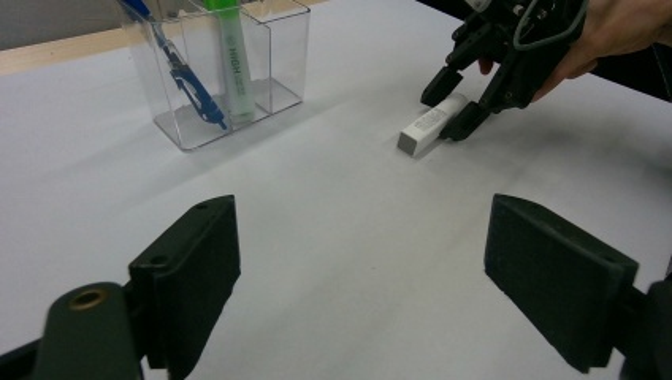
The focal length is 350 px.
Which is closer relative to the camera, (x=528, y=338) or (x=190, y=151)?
(x=528, y=338)

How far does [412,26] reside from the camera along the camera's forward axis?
50.6 centimetres

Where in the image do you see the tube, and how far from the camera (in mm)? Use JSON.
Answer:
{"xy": [431, 125], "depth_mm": 300}

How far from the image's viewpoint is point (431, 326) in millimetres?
199

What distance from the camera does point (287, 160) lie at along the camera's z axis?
27.9 centimetres

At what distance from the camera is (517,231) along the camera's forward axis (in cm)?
8.5

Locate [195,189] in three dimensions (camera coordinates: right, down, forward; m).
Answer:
(-0.101, -0.001, 0.247)

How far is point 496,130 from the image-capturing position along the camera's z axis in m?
0.345

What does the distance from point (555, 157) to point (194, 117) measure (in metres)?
0.324

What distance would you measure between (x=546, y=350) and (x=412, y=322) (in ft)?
0.257

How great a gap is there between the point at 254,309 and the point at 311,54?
313 mm

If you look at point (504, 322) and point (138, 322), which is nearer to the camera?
point (138, 322)

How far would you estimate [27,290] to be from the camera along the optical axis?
0.185m

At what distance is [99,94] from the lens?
0.310 m

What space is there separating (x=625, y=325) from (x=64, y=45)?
53.8 cm

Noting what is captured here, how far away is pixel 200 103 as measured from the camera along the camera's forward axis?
252 millimetres

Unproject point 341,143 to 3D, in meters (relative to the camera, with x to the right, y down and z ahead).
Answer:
(0.005, -0.041, 0.302)

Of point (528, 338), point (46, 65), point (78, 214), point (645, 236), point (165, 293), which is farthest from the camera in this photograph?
point (46, 65)
